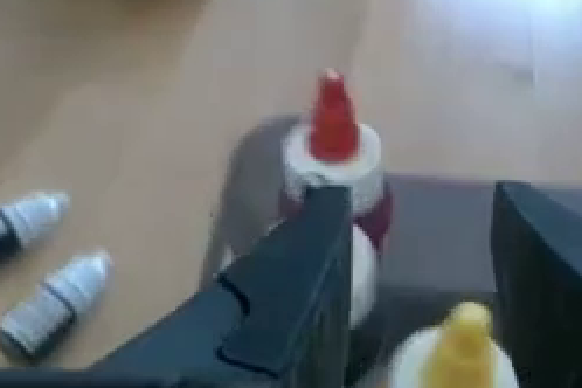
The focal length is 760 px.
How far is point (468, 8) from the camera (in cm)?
46.1
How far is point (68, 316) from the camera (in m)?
0.28
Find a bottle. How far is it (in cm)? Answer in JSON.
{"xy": [333, 146], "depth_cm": 20.6}
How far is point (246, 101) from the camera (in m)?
0.39
